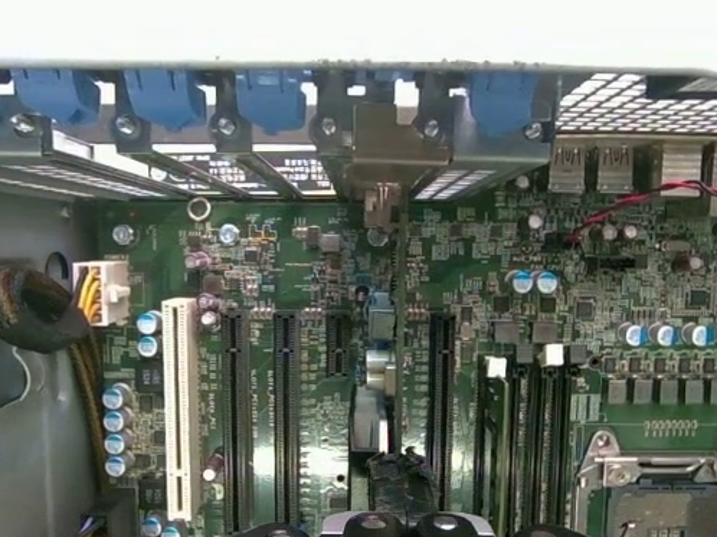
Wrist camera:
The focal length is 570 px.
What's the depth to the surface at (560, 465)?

22.4 centimeters, roughly.

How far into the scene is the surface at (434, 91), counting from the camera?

Looks like 11.4 centimeters.

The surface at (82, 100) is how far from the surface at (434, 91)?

Close to 6.6 centimeters.

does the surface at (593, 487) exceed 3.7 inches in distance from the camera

yes

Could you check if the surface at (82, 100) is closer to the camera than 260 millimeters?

yes

